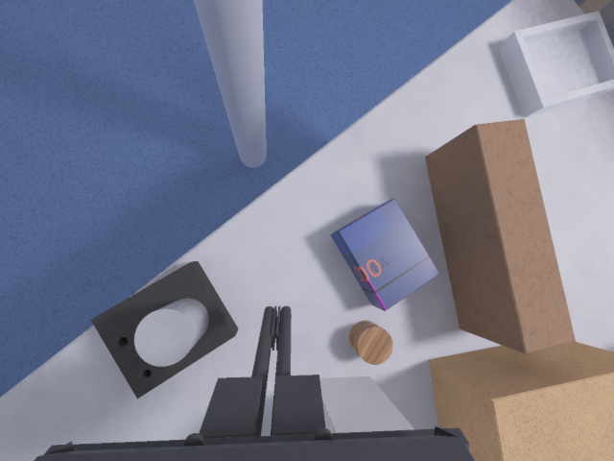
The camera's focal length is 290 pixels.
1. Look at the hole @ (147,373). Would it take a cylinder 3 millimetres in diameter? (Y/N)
Y.
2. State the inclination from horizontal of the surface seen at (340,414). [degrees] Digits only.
90
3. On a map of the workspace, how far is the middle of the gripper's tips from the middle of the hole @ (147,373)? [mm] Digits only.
96
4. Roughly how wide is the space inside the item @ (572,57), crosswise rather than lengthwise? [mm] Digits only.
60
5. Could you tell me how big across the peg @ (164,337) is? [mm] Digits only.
30
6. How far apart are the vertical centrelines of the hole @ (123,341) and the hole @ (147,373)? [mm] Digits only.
27
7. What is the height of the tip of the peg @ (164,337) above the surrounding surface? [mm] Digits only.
41
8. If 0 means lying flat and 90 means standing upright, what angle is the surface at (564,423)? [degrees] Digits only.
0
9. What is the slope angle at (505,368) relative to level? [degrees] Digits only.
90
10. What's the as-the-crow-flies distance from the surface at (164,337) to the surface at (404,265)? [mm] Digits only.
164
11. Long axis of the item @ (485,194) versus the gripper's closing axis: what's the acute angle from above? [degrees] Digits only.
81
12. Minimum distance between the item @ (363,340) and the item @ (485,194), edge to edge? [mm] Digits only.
69
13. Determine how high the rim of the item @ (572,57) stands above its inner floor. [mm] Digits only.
13
